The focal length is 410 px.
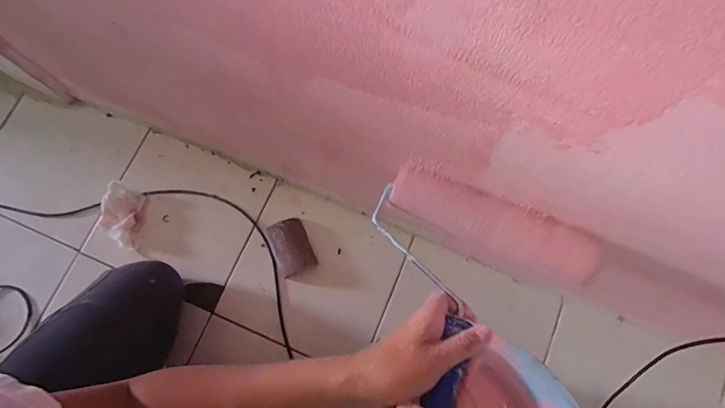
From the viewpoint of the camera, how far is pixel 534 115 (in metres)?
0.29

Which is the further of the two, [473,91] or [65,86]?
[65,86]

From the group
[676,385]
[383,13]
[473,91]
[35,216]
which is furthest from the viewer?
[35,216]

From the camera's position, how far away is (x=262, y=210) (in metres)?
0.84

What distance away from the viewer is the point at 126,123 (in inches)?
36.05

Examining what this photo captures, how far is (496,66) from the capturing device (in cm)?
25.6

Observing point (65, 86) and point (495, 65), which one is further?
point (65, 86)

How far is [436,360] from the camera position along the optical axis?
0.34 meters

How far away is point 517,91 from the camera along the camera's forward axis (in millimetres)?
272

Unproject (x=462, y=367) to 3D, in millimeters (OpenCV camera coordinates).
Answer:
(86, 141, 355)

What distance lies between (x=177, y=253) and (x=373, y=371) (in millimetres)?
638

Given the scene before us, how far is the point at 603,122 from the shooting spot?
265 mm

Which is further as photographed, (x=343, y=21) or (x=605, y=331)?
(x=605, y=331)

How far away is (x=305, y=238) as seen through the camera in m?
0.80

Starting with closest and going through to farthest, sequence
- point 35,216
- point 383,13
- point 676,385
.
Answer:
1. point 383,13
2. point 676,385
3. point 35,216

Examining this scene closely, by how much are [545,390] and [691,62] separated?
527 millimetres

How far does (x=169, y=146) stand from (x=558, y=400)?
85.8 centimetres

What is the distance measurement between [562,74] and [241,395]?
0.34m

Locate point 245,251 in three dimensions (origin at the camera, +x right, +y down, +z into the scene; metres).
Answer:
(-0.234, 0.095, 0.820)

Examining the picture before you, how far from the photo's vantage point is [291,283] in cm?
79.3

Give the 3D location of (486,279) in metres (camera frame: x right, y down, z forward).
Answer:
(0.242, 0.148, 0.800)

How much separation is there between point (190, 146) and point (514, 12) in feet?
2.66

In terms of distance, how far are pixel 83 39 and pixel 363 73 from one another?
0.76 metres
